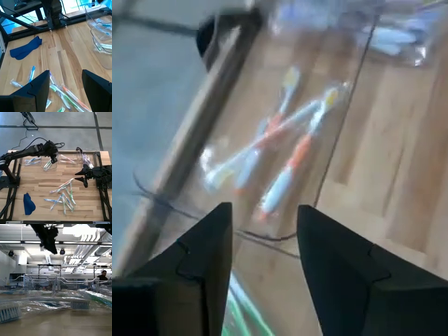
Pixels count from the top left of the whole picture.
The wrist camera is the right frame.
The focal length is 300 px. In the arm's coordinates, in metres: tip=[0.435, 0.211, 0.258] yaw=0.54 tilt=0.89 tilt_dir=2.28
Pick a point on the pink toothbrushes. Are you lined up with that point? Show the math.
Pink toothbrushes: at (296, 154)
Going straight down, the gripper lands at: (296, 300)
Gap right in the picture ≈ 0.016 m
Gap up in the picture ≈ 0.156 m
Picture right, in the arm's axes = (cos(yaw), sin(yaw)) = (cos(0.54), sin(0.54)) = (0.858, 0.514)
Picture up, in the arm's axes = (-sin(yaw), cos(yaw)) = (-0.514, 0.858)
Move = gap right × picture right + gap up × picture up = 0.016 × (0.858, 0.514) + 0.156 × (-0.514, 0.858) = (-0.066, 0.142) m
New position = tip + move = (0.435, 0.211) + (-0.066, 0.142) = (0.369, 0.353) m
Length of the move = √((-0.066)² + 0.142²) = 0.157 m
Lined up (within 0.02 m)? 0.157 ≥ 0.02, so no
